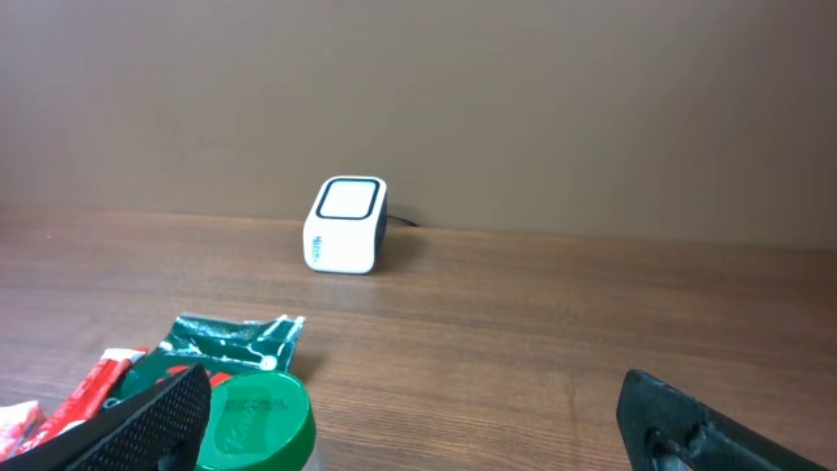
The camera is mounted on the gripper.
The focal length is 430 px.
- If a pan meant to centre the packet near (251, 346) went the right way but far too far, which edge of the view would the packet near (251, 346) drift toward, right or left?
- right
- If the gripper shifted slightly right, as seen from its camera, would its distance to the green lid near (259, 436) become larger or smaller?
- larger
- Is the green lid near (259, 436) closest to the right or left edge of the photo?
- left
